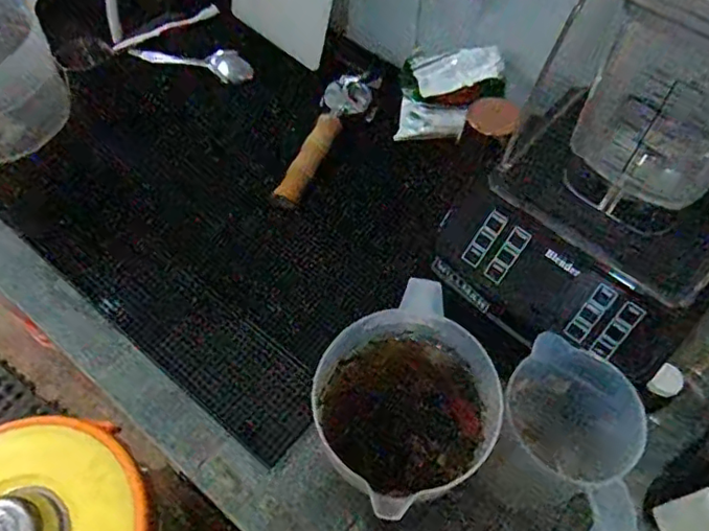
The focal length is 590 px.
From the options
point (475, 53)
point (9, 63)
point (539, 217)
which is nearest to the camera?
point (539, 217)

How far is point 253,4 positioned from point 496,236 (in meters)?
0.656

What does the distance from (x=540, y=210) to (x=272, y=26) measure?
66.8cm

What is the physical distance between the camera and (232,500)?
23.03 inches

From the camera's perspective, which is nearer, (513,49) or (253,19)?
(513,49)

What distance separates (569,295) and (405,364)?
172 mm

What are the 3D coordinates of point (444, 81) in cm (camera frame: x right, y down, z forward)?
(11.1, -22.7, 73.0)

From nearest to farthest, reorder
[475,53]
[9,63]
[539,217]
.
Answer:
[539,217], [9,63], [475,53]

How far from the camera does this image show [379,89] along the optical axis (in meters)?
0.816

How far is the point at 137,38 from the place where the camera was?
3.057 ft

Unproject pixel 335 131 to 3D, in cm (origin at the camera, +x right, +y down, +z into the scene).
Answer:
(-2.6, -17.9, 79.0)

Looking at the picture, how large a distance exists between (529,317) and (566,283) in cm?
4.3

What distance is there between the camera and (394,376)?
1.450 feet

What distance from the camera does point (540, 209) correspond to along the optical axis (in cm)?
51.2

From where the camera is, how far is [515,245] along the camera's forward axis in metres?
0.524

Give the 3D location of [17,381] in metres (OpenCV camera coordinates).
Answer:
(-0.885, 0.303, 1.558)

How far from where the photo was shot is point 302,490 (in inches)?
23.26

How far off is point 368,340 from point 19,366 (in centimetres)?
143.9

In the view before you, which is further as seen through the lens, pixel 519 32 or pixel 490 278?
pixel 519 32

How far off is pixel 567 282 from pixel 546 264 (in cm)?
2.3

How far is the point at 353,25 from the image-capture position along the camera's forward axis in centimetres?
85.5

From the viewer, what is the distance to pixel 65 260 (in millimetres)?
872

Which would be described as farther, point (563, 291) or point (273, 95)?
point (273, 95)
